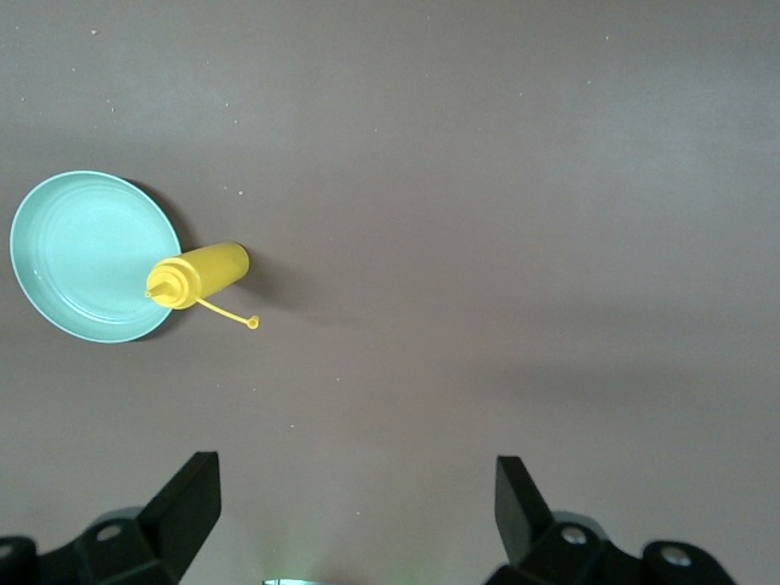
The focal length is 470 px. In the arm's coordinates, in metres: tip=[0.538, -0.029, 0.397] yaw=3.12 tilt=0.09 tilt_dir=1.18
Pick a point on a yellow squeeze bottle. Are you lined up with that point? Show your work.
Yellow squeeze bottle: at (179, 280)
Where the gripper would land: (391, 276)
Gap right in the picture ≈ -0.181 m
Gap up in the picture ≈ 0.022 m
Picture right, in the arm's axes = (cos(yaw), sin(yaw)) = (cos(3.12), sin(3.12)) = (-1.000, 0.022)
Picture up, in the arm's axes = (-sin(yaw), cos(yaw)) = (-0.022, -1.000)
Move = gap right * picture right + gap up * picture up = -0.181 * (-1.000, 0.022) + 0.022 * (-0.022, -1.000) = (0.181, -0.026) m
Goal = tip + move = (0.538, -0.029) + (0.181, -0.026) = (0.719, -0.055) m
Distance to move = sqrt(0.181^2 + (-0.026)^2) = 0.183 m
Lined up (within 0.02 m)? 0.183 >= 0.02, so no
